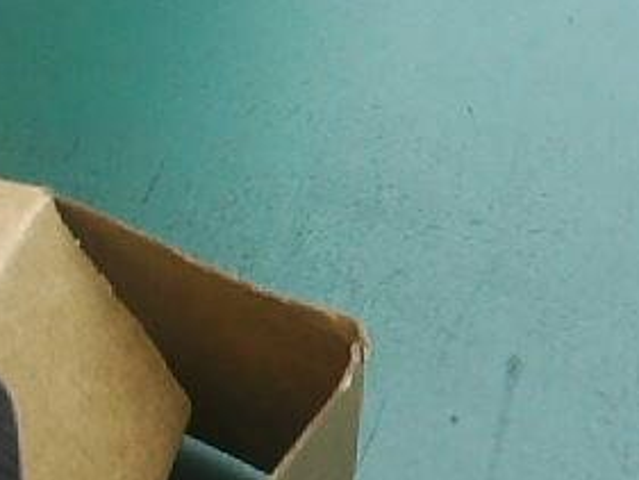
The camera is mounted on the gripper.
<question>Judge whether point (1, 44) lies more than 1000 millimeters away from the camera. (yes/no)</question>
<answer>no</answer>
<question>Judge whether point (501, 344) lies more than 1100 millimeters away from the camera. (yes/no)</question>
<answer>no</answer>
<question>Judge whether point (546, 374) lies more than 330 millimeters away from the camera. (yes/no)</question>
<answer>yes</answer>
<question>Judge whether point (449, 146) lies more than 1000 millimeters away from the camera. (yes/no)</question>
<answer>no</answer>
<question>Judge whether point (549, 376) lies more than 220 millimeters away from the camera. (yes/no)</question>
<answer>yes</answer>
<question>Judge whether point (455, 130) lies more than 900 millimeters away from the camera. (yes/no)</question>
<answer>no</answer>
